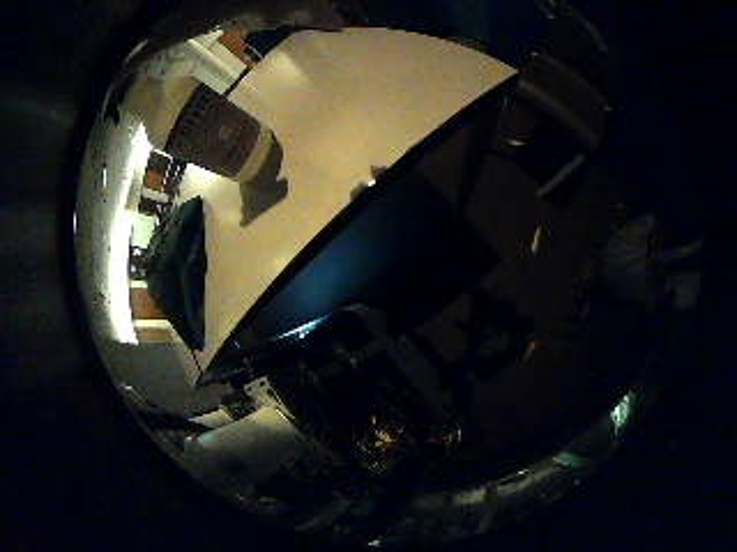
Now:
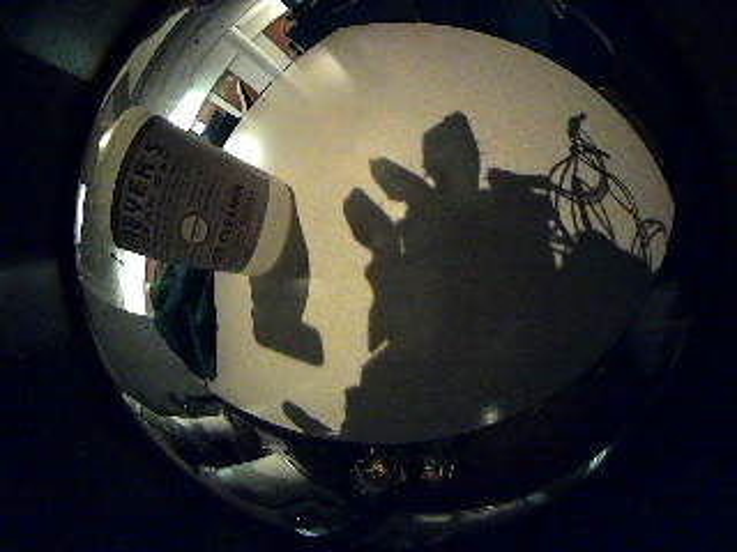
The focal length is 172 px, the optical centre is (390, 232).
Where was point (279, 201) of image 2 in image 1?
[265, 130]
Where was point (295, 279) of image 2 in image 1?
[274, 164]
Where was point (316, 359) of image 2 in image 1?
[282, 196]
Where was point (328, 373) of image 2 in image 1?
[288, 199]
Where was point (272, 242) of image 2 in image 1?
[261, 149]
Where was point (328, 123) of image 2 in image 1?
[290, 95]
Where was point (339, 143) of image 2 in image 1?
[297, 102]
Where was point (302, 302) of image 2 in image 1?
[277, 171]
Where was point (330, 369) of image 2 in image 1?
[290, 194]
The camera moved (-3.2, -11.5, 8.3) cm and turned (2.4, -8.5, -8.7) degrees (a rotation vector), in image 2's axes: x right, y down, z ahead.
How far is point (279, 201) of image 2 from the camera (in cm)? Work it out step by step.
In image 1: (265, 130)
Lens distortion: too large to triangulate
Estimated depth ≈ 10.2 cm
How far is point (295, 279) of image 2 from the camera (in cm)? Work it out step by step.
In image 1: (274, 164)
Lens distortion: too large to triangulate
Estimated depth ≈ 9.8 cm
